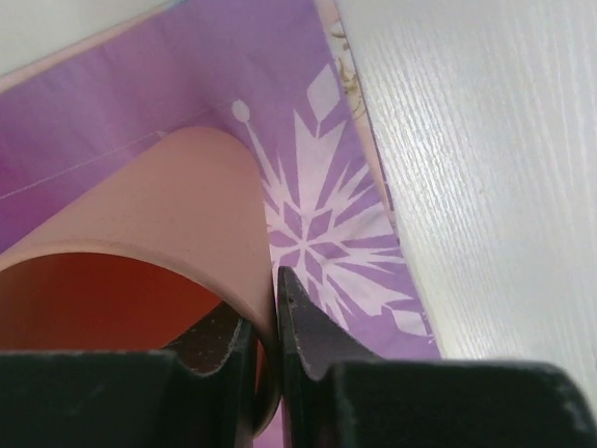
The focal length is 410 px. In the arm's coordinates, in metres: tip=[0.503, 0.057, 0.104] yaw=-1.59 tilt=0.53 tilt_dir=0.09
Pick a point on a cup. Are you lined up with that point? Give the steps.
Cup: pixel (134, 226)
Spot straight below the gripper: (280, 207)
Gap right in the image ≈ -0.031 m
Gap up in the image ≈ 0.032 m, after correcting for the viewing angle (in raw pixels, the point is below the landing spot)
Image right, in the arm's axes = (cos(yaw), sin(yaw)) = (cos(-1.59), sin(-1.59)) = (-0.019, -1.000)
Image up, in the arm's axes = (-sin(yaw), cos(yaw)) = (1.000, -0.019)
Move = gap right × image right + gap up × image up = -0.031 × (-0.019, -1.000) + 0.032 × (1.000, -0.019) = (0.033, 0.030) m
New position = tip + move = (0.503, 0.057) + (0.033, 0.030) = (0.536, 0.087) m
Length of the move = √(0.033² + 0.030²) = 0.045 m
Lined up (within 0.02 m)? 0.045 ≥ 0.02, so no
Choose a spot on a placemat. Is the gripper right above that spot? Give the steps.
Placemat: pixel (331, 206)
Spot straight below the gripper: (280, 207)
Gap right in the image ≈ 0.028 m
Gap up in the image ≈ 0.002 m
Image right, in the arm's axes = (cos(yaw), sin(yaw)) = (cos(-1.59), sin(-1.59)) = (-0.019, -1.000)
Image up, in the arm's axes = (-sin(yaw), cos(yaw)) = (1.000, -0.019)
Move = gap right × image right + gap up × image up = 0.028 × (-0.019, -1.000) + 0.002 × (1.000, -0.019) = (0.001, -0.028) m
New position = tip + move = (0.503, 0.057) + (0.001, -0.028) = (0.504, 0.029) m
Length of the move = √(0.001² + (-0.028)²) = 0.028 m
Lined up (within 0.02 m)? 0.028 ≥ 0.02, so no
